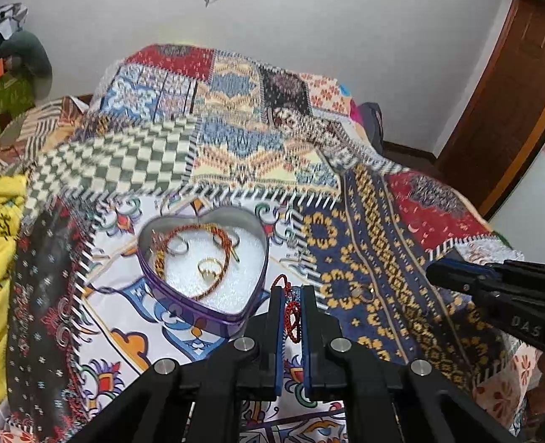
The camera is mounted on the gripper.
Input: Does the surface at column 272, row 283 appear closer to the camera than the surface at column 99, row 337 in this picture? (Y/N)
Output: N
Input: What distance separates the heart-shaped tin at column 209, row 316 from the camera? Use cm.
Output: 14.8 centimeters
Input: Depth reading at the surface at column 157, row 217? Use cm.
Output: 18.6 centimeters
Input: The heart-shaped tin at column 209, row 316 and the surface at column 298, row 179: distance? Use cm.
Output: 18.4 centimeters
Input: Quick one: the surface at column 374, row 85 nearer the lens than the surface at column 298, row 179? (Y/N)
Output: N
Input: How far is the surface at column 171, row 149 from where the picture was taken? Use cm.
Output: 27.1 centimeters
